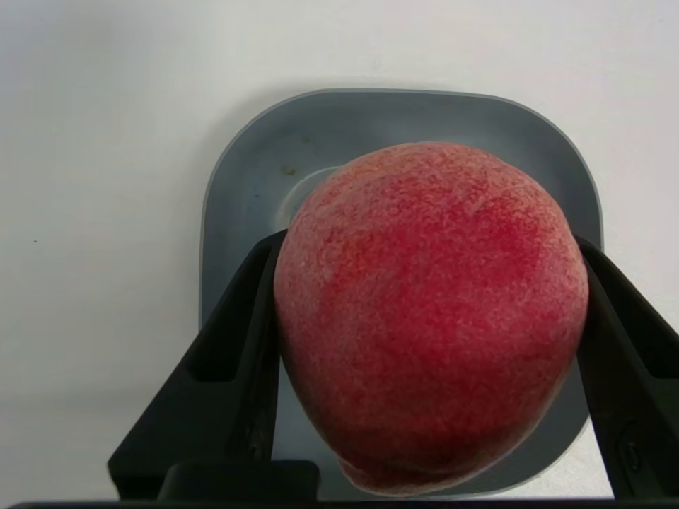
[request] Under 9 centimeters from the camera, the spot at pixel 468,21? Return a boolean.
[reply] False
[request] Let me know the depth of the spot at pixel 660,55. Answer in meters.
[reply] 0.178 meters.
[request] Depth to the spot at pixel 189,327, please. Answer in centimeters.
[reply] 17.5 centimeters.
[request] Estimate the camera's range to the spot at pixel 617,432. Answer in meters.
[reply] 0.078 meters.
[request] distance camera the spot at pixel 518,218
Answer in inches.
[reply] 3.3 inches.
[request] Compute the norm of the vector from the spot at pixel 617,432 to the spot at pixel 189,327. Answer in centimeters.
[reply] 14.4 centimeters.
